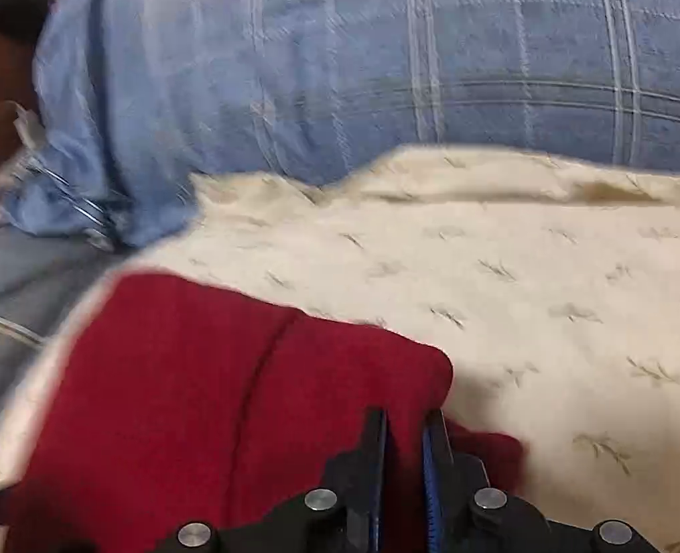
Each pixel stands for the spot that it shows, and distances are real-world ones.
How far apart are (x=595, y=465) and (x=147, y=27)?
1.813 feet

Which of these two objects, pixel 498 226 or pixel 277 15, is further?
pixel 277 15

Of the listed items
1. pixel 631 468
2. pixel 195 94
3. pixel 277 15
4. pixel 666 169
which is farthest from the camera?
pixel 195 94

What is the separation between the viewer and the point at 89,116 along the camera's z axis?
0.430 m

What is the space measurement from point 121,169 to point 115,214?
0.059 meters

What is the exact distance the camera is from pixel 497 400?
15.7 centimetres

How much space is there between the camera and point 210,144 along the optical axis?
1.283 feet

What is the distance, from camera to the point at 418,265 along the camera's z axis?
245mm

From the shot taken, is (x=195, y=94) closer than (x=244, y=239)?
No

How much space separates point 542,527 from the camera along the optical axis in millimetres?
60

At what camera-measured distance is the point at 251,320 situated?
0.162 metres

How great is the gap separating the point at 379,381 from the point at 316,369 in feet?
0.076

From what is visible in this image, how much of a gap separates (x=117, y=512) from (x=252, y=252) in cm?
22.8

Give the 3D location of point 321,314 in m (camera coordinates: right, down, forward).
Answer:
(-0.010, 0.021, 0.236)

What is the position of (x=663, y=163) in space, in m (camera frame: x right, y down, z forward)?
(0.243, -0.093, 0.236)

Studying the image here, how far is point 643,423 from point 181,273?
0.337 meters

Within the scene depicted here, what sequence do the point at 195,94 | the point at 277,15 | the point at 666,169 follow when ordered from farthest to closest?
the point at 195,94 → the point at 277,15 → the point at 666,169

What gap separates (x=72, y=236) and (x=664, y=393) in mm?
594

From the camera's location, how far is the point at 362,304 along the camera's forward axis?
0.233 metres

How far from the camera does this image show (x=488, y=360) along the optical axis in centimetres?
17.5

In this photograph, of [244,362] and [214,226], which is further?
[214,226]

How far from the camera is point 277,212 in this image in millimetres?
370

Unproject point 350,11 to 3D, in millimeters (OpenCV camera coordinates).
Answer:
(1, -225, 298)
